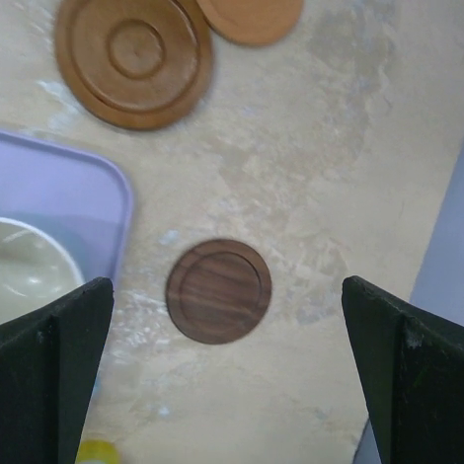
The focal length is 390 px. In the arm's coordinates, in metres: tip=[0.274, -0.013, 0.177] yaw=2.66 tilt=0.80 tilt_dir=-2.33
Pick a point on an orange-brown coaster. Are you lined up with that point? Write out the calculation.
Orange-brown coaster: pixel (134, 58)
Spot straight below the gripper: (171, 236)
Gap right in the picture ≈ -0.024 m
Gap up in the picture ≈ 0.131 m
Picture right, in the arm's axes = (cos(yaw), sin(yaw)) = (cos(2.66), sin(2.66)) = (-0.886, 0.463)
Picture up, in the arm's axes = (-sin(yaw), cos(yaw)) = (-0.463, -0.886)
Move = gap right × picture right + gap up × picture up = -0.024 × (-0.886, 0.463) + 0.131 × (-0.463, -0.886) = (-0.039, -0.127) m
Target = tip + move = (0.274, -0.013) + (-0.039, -0.127) = (0.235, -0.140) m
Distance to move = √((-0.039)² + (-0.127)²) = 0.133 m
Lined up (within 0.02 m)? 0.133 ≥ 0.02, so no
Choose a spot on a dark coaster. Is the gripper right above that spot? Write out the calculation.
Dark coaster: pixel (219, 283)
Spot straight below the gripper: (171, 236)
Gap right in the picture ≈ 0.038 m
Gap up in the picture ≈ -0.040 m
Picture right, in the arm's axes = (cos(yaw), sin(yaw)) = (cos(2.66), sin(2.66)) = (-0.886, 0.463)
Picture up, in the arm's axes = (-sin(yaw), cos(yaw)) = (-0.463, -0.886)
Move = gap right × picture right + gap up × picture up = 0.038 × (-0.886, 0.463) + (-0.040) × (-0.463, -0.886) = (-0.015, 0.053) m
Target = tip + move = (0.274, -0.013) + (-0.015, 0.053) = (0.259, 0.040) m
Distance to move = √((-0.015)² + 0.053²) = 0.055 m
Lined up (within 0.02 m)? 0.055 ≥ 0.02, so no
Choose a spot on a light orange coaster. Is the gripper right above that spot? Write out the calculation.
Light orange coaster: pixel (248, 22)
Spot straight below the gripper: (171, 236)
Gap right in the picture ≈ 0.061 m
Gap up in the picture ≈ 0.164 m
Picture right, in the arm's axes = (cos(yaw), sin(yaw)) = (cos(2.66), sin(2.66)) = (-0.886, 0.463)
Picture up, in the arm's axes = (-sin(yaw), cos(yaw)) = (-0.463, -0.886)
Move = gap right × picture right + gap up × picture up = 0.061 × (-0.886, 0.463) + 0.164 × (-0.463, -0.886) = (-0.130, -0.117) m
Target = tip + move = (0.274, -0.013) + (-0.130, -0.117) = (0.144, -0.130) m
Distance to move = √((-0.130)² + (-0.117)²) = 0.175 m
Lined up (within 0.02 m)? 0.175 ≥ 0.02, so no
